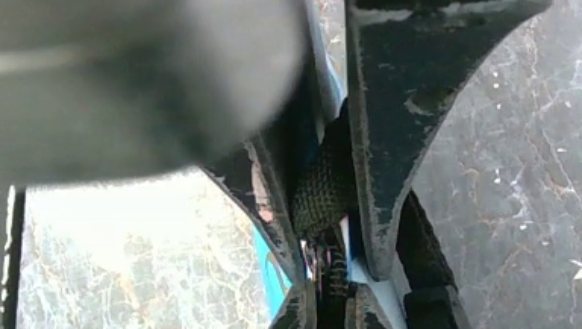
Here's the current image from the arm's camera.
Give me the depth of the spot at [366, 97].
About 10.3 cm from the camera.

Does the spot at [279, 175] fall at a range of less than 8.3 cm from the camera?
no

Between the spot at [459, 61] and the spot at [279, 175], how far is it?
roughly 5.1 cm

